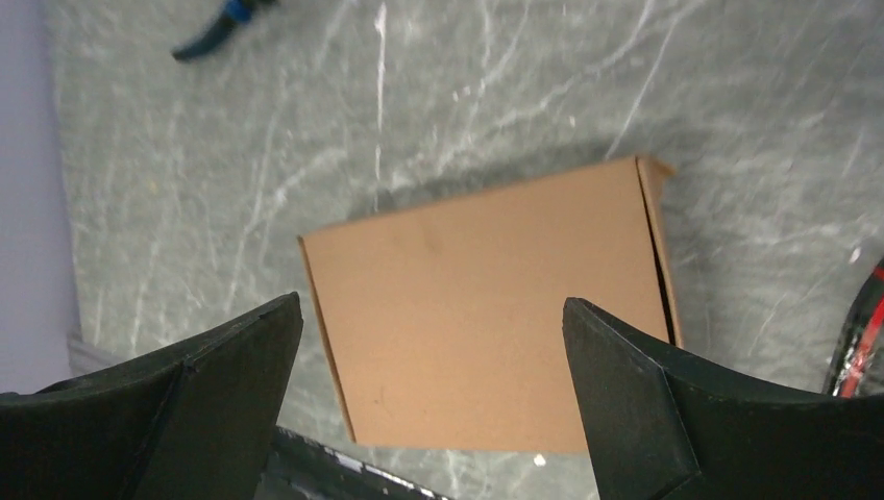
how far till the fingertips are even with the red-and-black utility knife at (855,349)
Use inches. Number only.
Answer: 1.8
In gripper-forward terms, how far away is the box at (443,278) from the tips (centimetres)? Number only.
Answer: 10.4
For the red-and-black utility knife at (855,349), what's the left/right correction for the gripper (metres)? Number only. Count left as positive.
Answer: -0.251
